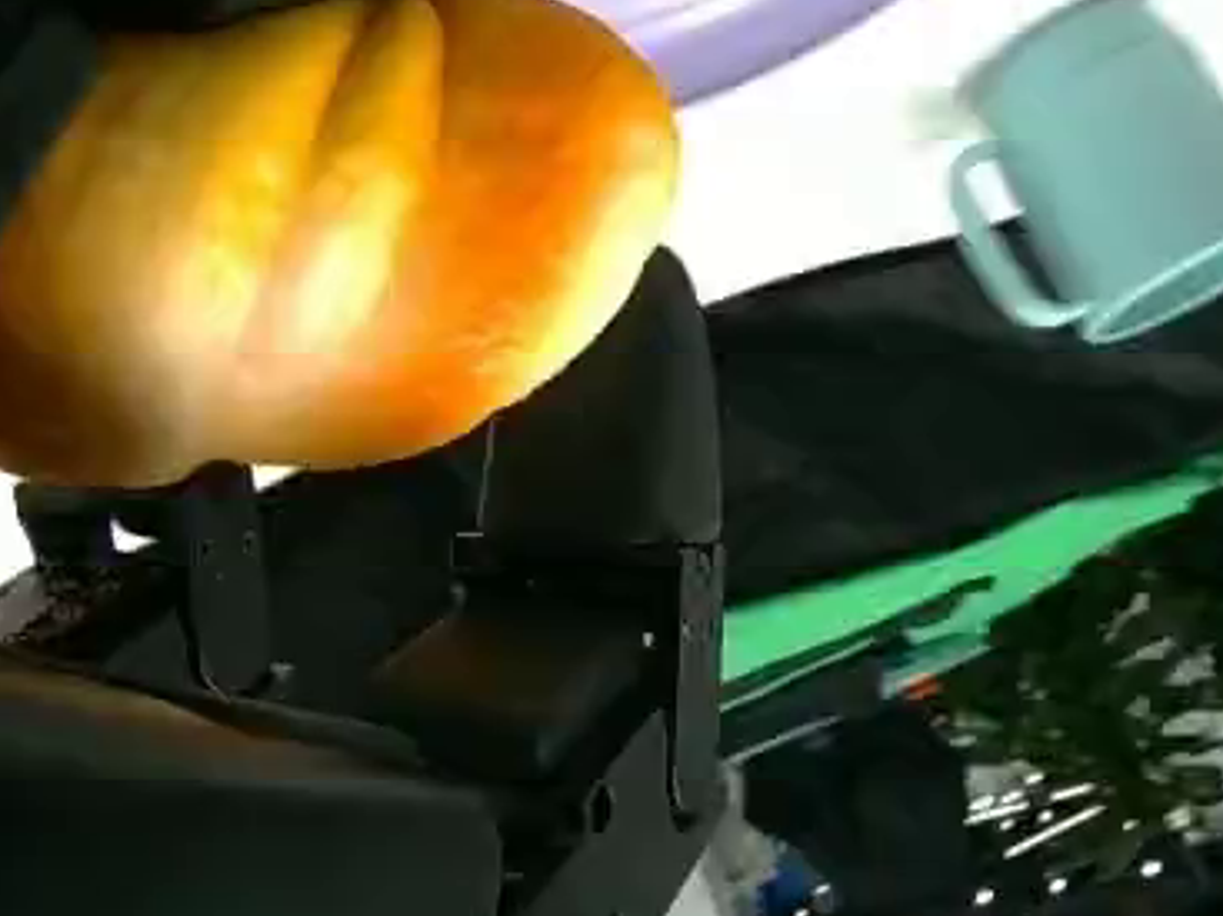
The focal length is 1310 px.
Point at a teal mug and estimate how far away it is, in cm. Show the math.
Position in the image: (1148, 194)
Edge pixels: (975, 271), (1222, 95)
Size in pixels = sqrt((1222 - 975)**2 + (271 - 95)**2) = 303 px
Real size ~ 9.2 cm
Distance = focal length * real size / size in pixels = 1310 * 9.2 / 303 = 39.8 cm
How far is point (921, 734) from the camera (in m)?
2.85
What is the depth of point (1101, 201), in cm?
41.1
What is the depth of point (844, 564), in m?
0.80
